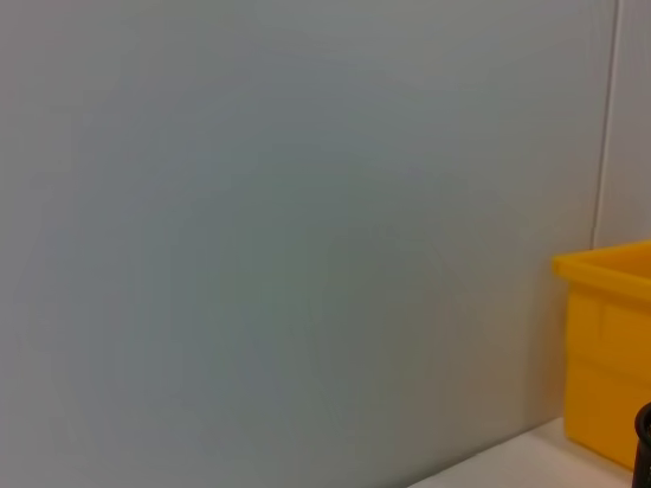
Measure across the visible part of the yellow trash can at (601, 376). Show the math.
Real size ≈ 12.6 cm
Opposite edges: (601, 249), (601, 454)
Size in pixels = 454 − 249 = 205 px
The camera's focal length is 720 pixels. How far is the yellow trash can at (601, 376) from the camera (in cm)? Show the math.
Distance = focal length × real size / size in pixels = 720 × 12.6 / 205 = 44.3 cm
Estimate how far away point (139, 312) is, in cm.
30.5
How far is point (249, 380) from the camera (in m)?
0.345
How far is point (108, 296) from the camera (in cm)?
29.5
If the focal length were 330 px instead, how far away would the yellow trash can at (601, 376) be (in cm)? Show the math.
Distance = focal length × real size / size in pixels = 330 × 12.6 / 205 = 20.3 cm
